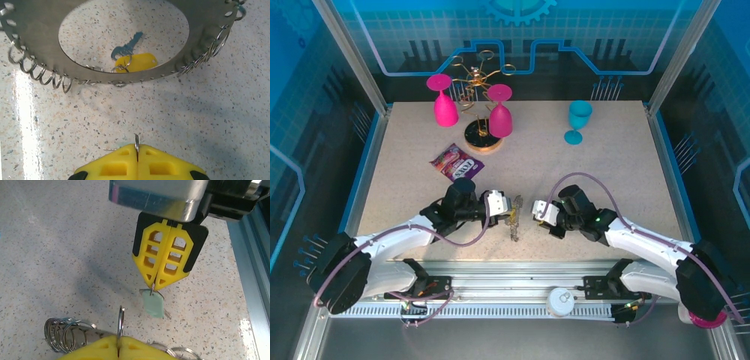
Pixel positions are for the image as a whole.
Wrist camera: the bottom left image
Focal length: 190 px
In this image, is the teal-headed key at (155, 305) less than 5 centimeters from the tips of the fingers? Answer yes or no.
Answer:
no
